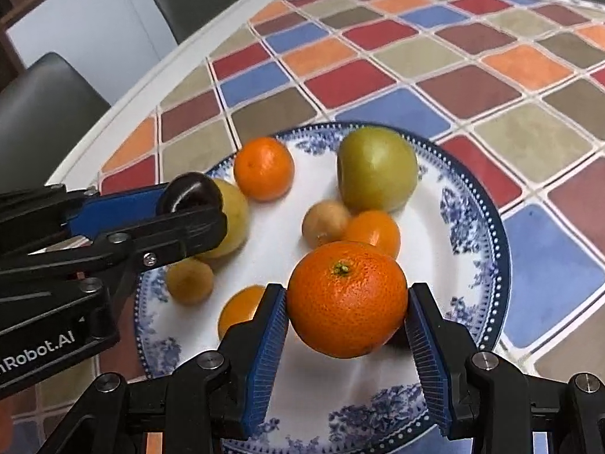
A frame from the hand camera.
Q1. First claim: the orange located at (346, 293) is closer to the camera than the brown round fruit located at (326, 219). Second claim: the brown round fruit located at (326, 219) is closer to the camera than the orange located at (346, 293). Which should be rejected, the first claim or the second claim?
A1. the second claim

Q2. If this picture were rotated 90 degrees counterclockwise, which of the brown round fruit located at (326, 219) or the orange located at (346, 293) would be further left?
A2. the brown round fruit

